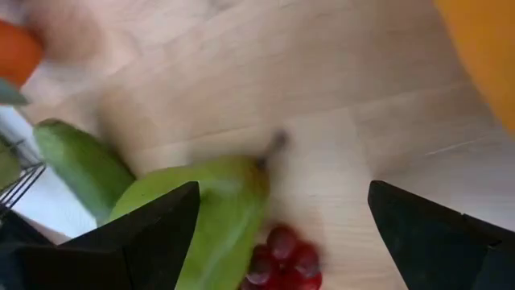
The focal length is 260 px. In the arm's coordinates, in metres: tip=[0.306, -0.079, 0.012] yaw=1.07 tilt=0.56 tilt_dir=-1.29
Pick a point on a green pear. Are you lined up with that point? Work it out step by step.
Green pear: pixel (231, 176)
Going straight down, the gripper lands at: (296, 162)
Gap right in the image ≈ -0.025 m
Gap up in the image ≈ -0.004 m
Image right, in the arm's axes = (cos(yaw), sin(yaw)) = (cos(1.07), sin(1.07)) = (0.480, 0.877)
Image up, in the arm's axes = (-sin(yaw), cos(yaw)) = (-0.877, 0.480)
Move = gap right · image right + gap up · image up = -0.025 · (0.480, 0.877) + (-0.004) · (-0.877, 0.480) = (-0.008, -0.024) m
New position = tip + move = (0.306, -0.079) + (-0.008, -0.024) = (0.298, -0.103) m
Length of the move = √((-0.008)² + (-0.024)²) = 0.025 m
Lined up (within 0.02 m)? 0.025 ≥ 0.02, so no
